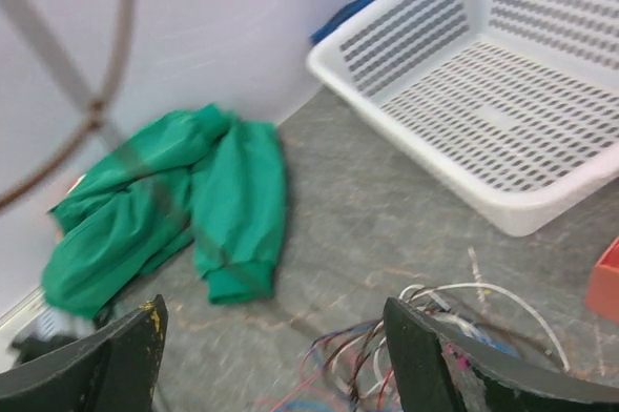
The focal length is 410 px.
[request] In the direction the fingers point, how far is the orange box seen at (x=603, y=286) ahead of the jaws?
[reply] 0.083 meters
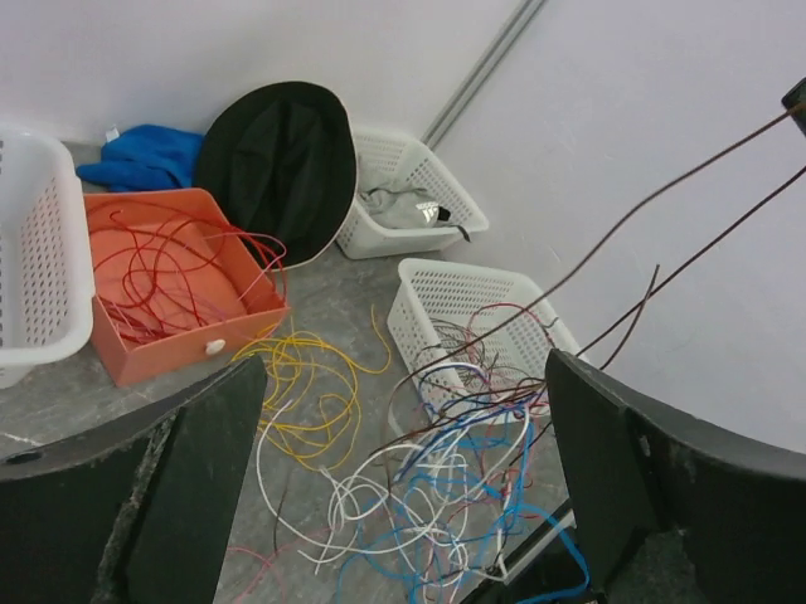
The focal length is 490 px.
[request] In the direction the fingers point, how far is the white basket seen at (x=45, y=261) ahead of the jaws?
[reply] 0.225 meters
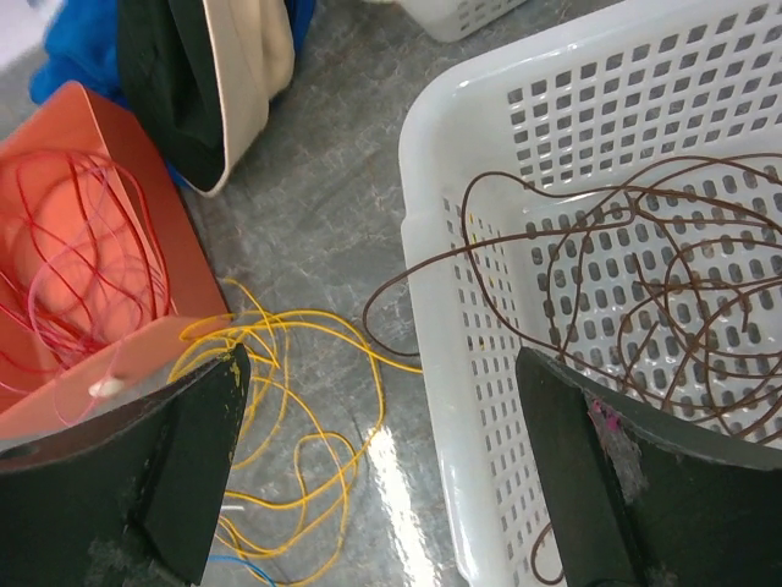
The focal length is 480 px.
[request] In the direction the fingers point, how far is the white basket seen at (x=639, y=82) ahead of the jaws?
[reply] 0.127 meters
